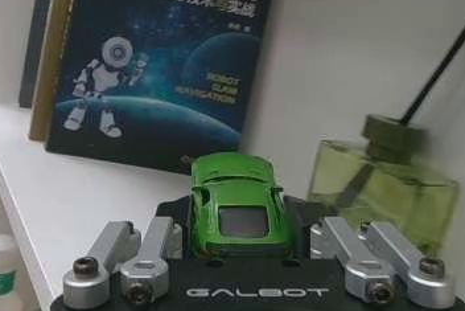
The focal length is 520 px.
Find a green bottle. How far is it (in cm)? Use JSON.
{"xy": [374, 183], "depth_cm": 34.4}
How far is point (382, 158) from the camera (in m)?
0.349
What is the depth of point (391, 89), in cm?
39.2
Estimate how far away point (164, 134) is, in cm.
51.5
